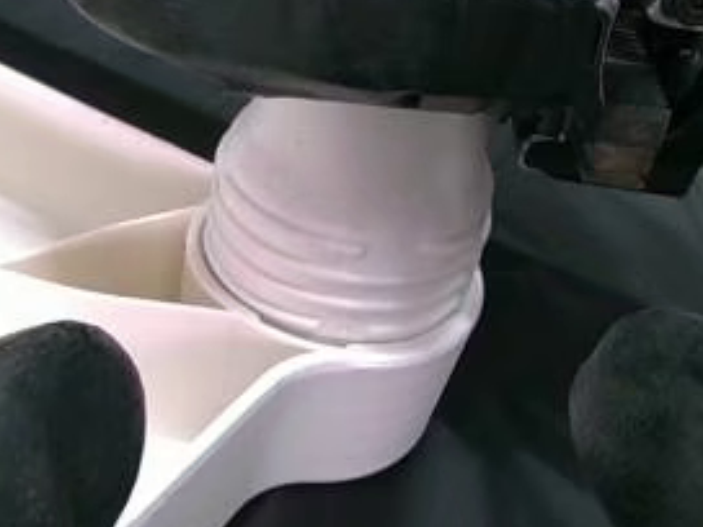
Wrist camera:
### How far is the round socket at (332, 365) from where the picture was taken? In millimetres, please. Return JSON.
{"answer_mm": 163}

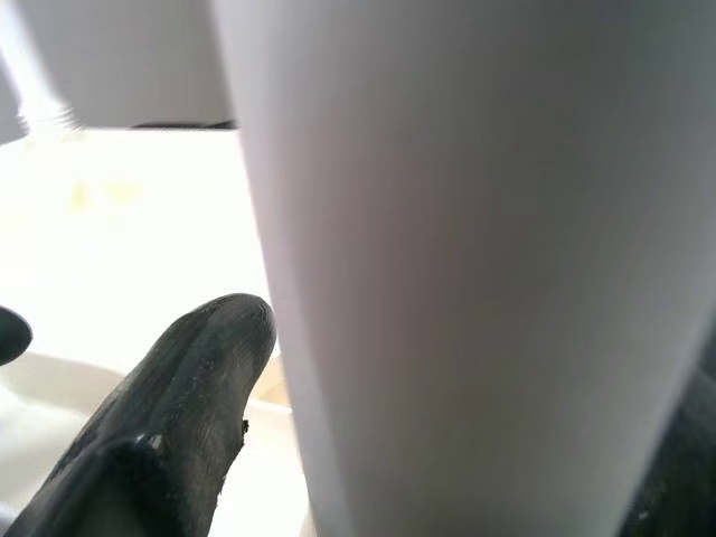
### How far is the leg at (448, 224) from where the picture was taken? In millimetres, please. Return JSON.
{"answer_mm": 48}

